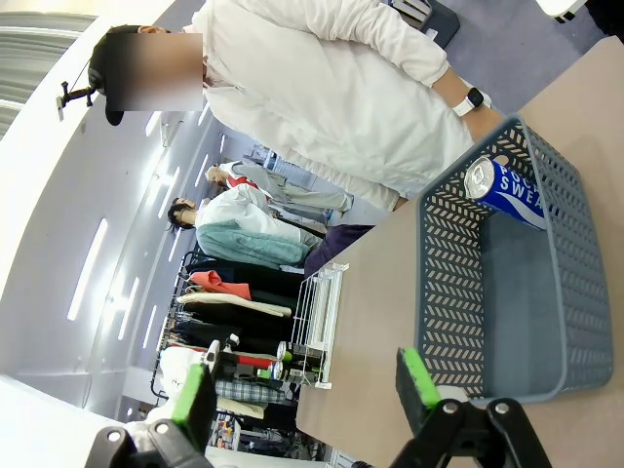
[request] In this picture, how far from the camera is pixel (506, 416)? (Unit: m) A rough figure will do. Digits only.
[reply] 0.08
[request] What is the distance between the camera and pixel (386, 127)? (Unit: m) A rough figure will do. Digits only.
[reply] 0.67
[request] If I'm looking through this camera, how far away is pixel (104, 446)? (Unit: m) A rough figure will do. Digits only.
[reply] 0.07
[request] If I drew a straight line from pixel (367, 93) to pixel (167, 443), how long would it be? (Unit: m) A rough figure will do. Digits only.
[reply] 0.68
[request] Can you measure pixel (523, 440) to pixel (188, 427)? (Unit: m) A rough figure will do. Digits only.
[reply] 0.09
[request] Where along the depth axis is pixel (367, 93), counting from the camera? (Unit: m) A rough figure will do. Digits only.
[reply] 0.64
